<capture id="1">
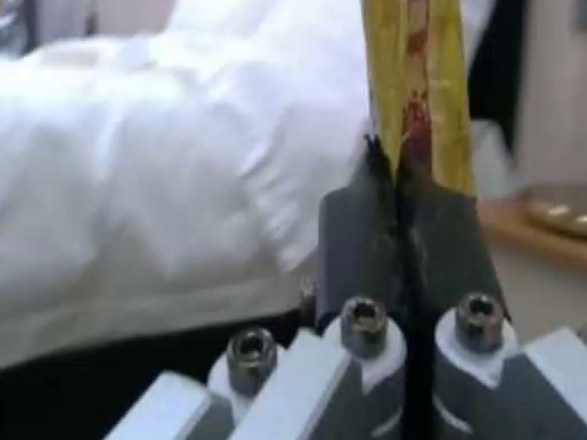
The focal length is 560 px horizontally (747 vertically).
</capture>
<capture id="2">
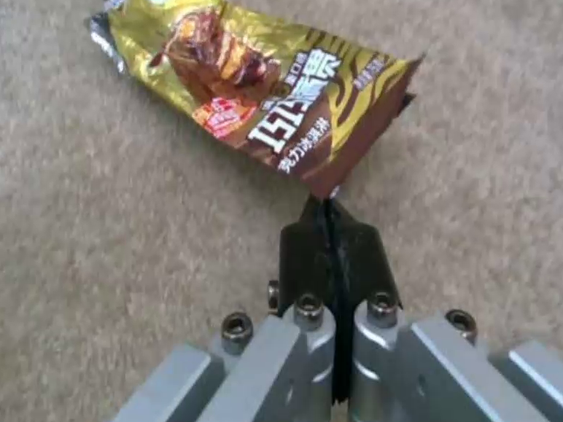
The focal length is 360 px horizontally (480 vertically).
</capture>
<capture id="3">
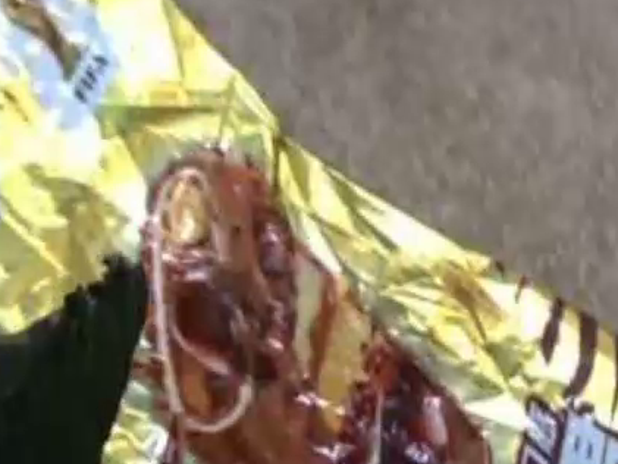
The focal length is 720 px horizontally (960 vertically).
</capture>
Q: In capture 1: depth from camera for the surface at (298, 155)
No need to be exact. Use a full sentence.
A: Measured from the camera, the surface at (298, 155) is 27 inches away.
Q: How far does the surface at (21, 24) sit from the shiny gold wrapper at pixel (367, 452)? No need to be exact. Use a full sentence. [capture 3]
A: The actual distance between the shiny gold wrapper at pixel (367, 452) and the surface at (21, 24) is close to 4 inches.
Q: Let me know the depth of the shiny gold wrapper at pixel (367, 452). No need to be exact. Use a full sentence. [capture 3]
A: The shiny gold wrapper at pixel (367, 452) sits 5 inches from the camera.
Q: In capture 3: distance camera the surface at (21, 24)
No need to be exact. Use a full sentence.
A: The surface at (21, 24) sits 7 inches from the camera.
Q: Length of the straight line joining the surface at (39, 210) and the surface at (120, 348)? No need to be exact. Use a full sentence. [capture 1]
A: The actual distance between the surface at (39, 210) and the surface at (120, 348) is close to 7 inches.
